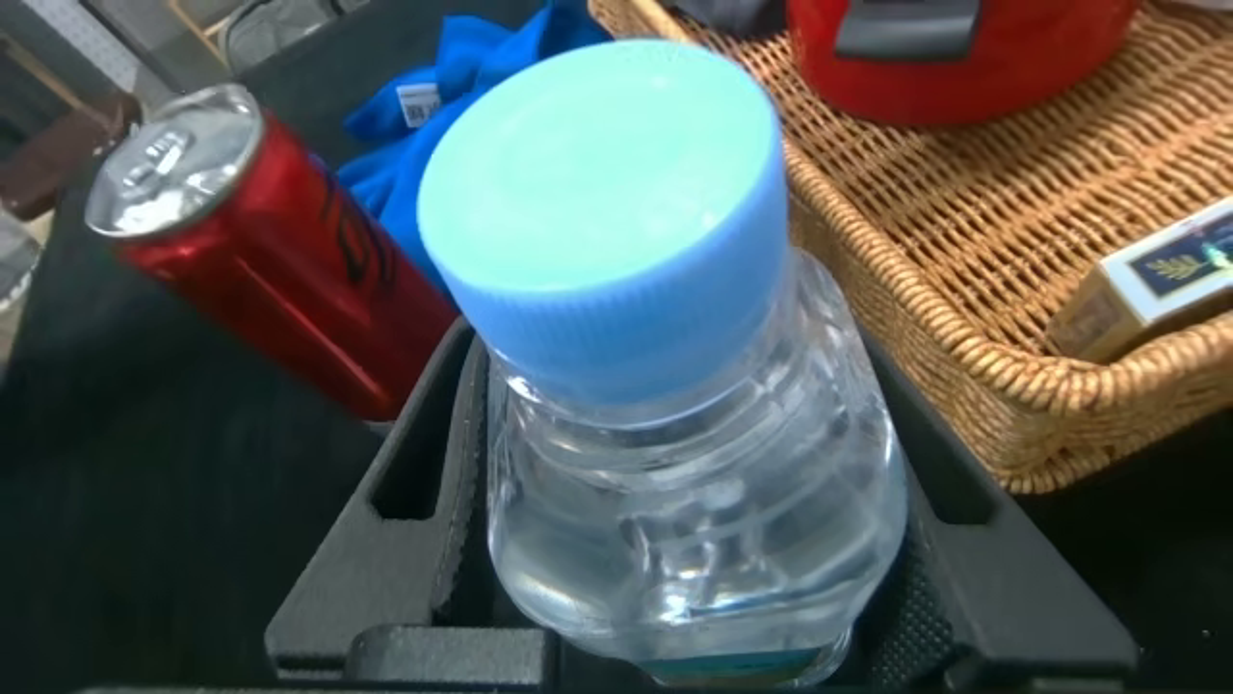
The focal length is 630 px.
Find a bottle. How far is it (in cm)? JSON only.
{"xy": [700, 492], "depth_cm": 8.2}
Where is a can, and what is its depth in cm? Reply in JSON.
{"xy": [220, 205], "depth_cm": 14.8}
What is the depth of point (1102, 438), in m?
0.17
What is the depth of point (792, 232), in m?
0.24
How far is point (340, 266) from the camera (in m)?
0.18
